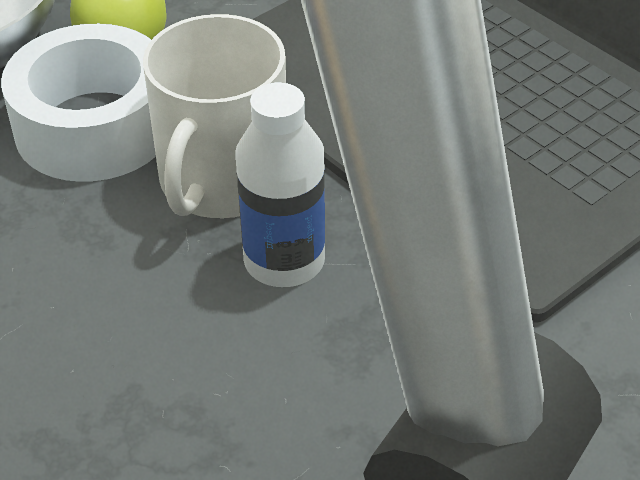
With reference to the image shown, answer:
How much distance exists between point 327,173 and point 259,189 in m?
0.134

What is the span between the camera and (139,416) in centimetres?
69.9

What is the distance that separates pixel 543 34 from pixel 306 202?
0.970 ft

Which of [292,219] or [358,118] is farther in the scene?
[292,219]

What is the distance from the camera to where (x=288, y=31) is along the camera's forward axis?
92.5 cm

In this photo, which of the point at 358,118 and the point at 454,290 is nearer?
the point at 358,118

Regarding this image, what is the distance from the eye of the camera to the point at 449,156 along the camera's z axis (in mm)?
427

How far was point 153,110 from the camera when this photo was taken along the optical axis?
0.770m

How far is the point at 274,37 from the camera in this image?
78.0 centimetres

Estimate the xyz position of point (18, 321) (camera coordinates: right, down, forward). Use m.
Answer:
(-0.182, 0.049, 0.748)

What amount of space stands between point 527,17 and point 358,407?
37.5 centimetres

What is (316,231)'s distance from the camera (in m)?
0.744

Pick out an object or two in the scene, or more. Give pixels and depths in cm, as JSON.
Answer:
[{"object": "mug", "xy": [206, 125], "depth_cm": 75.0}]

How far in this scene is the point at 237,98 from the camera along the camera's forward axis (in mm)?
739

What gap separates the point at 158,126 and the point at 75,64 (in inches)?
5.27

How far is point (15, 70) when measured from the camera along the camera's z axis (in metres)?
0.838

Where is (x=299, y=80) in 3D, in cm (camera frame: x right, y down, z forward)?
(-1.5, -11.4, 88.5)

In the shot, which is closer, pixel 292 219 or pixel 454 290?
pixel 454 290
